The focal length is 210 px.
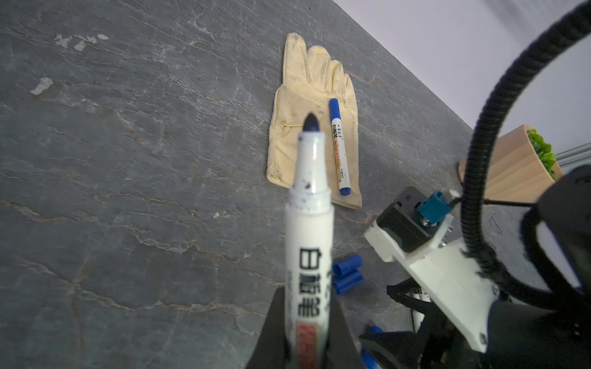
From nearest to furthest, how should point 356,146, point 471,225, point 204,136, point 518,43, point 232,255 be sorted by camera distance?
1. point 471,225
2. point 232,255
3. point 204,136
4. point 356,146
5. point 518,43

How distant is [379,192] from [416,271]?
0.586ft

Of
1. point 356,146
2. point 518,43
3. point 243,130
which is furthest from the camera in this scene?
point 518,43

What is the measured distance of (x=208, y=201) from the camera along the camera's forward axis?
19.0 cm

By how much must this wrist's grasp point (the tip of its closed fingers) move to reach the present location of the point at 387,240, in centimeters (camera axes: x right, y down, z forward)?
(6.5, -1.1, 5.6)

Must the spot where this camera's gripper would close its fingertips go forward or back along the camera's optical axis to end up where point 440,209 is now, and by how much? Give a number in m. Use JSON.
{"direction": "forward", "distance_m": 0.034}

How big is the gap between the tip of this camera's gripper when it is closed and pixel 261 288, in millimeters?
105

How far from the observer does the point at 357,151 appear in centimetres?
30.8

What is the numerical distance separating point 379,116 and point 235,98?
10.37 inches

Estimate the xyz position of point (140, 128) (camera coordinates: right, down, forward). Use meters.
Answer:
(-0.141, -0.044, 0.184)

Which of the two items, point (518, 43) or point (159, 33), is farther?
point (518, 43)

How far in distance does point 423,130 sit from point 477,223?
38.9cm

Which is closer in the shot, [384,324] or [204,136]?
[204,136]

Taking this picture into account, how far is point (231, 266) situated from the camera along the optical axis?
0.18 m

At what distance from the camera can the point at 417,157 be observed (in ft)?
1.31

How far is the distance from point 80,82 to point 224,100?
117 mm

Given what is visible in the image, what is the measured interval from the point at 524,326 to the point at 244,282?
0.620 ft

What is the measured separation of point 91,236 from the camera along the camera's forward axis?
0.476ft

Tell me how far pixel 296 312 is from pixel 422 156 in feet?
1.43

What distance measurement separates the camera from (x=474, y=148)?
0.10 m

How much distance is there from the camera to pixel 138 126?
18.3 centimetres

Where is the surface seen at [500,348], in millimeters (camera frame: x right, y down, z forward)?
(118, 92, 122)

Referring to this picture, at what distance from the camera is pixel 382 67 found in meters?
0.46

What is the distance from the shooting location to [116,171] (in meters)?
0.17

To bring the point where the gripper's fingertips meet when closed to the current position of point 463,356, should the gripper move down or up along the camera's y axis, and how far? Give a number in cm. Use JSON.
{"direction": "down", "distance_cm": 4.6}

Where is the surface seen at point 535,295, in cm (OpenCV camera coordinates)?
(13.5, 6.1, 11.8)

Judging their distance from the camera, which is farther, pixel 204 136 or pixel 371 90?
pixel 371 90
